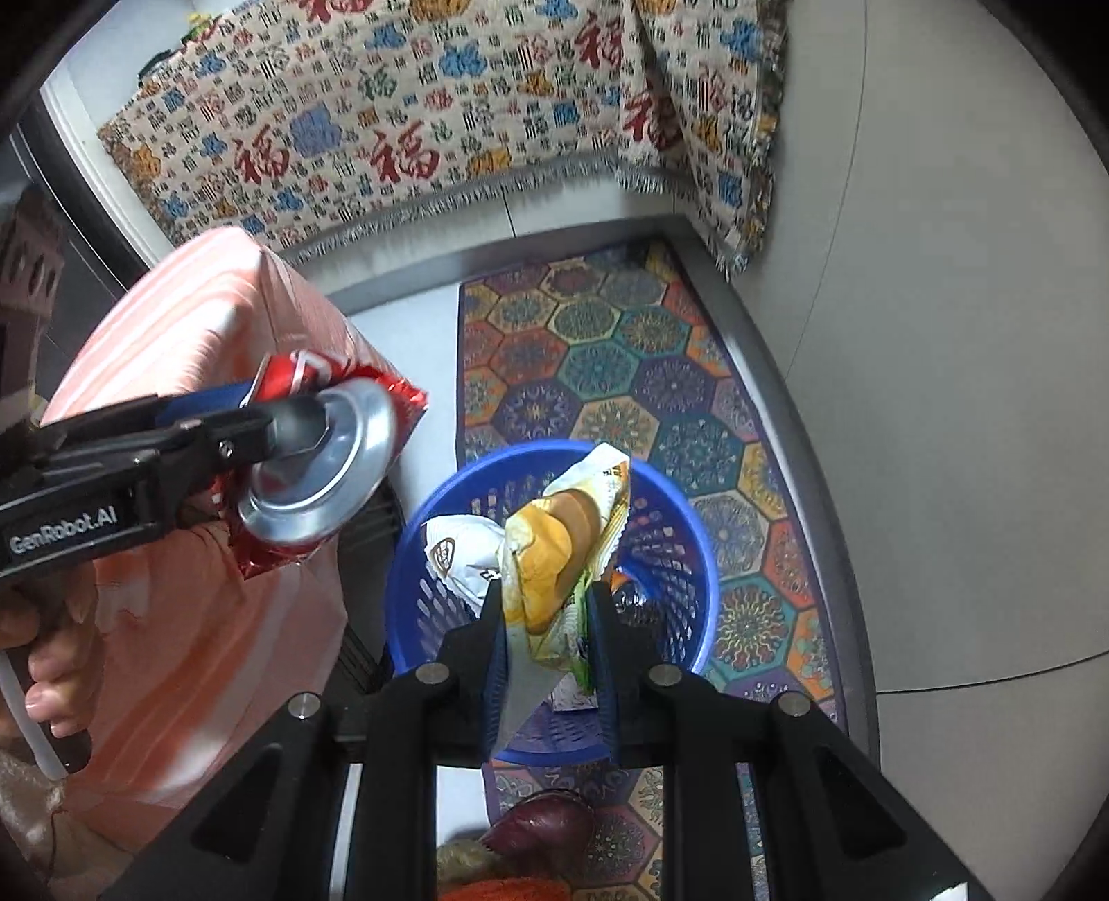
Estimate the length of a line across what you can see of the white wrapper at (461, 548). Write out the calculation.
Physical size ~ 3.0 cm
Edges: (456, 595), (465, 514)
Size in pixels = sqrt((465 - 456)**2 + (595 - 514)**2) = 81 px
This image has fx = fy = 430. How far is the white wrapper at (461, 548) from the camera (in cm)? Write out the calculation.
Distance = focal length * physical size / size in pixels = 430 * 3.0 / 81 = 15.9 cm
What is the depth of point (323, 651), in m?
0.35
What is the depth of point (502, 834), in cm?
37.9
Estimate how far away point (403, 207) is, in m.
0.65
